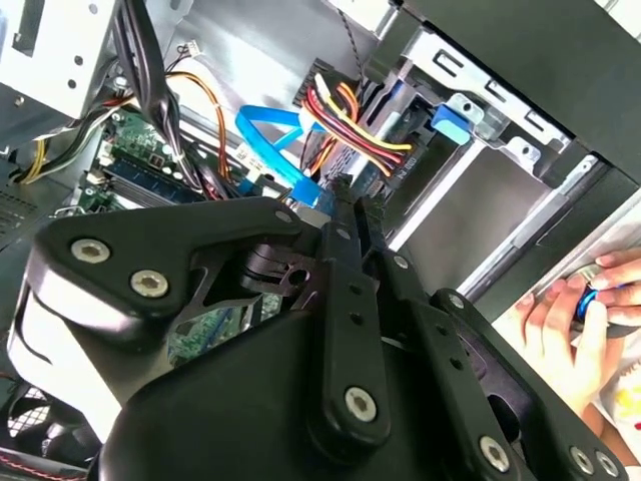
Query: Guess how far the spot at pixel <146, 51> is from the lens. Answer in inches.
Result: 7.1 in
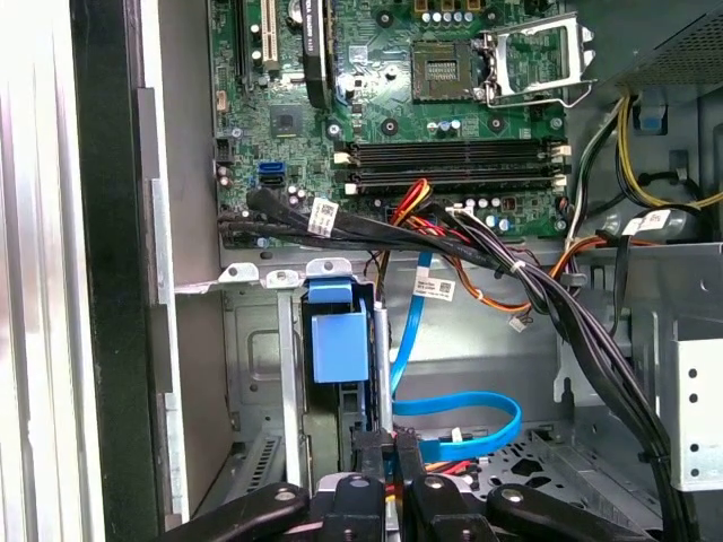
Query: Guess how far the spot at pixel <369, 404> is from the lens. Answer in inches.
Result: 7.2 in
